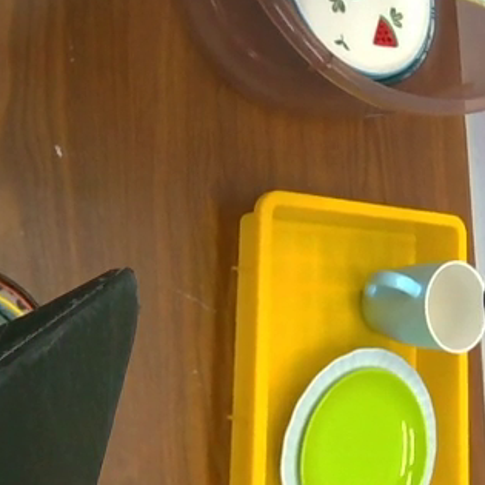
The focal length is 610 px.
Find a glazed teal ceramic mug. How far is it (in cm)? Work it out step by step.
Location: (428, 307)
Edges: (421, 265), (425, 346)
Apparent span = sqrt((425 - 421)^2 + (346 - 265)^2) = 81 px
Actual span: about 7.2 cm
Distance from the camera = focal length * actual span / apparent span = 610 * 7.2 / 81 = 54.2 cm
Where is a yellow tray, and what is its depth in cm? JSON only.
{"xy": [308, 248], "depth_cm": 58.0}
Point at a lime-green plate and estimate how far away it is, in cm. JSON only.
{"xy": [359, 445], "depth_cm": 54.8}
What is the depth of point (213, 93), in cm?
54.1
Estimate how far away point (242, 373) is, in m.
0.497
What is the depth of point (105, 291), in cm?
12.7
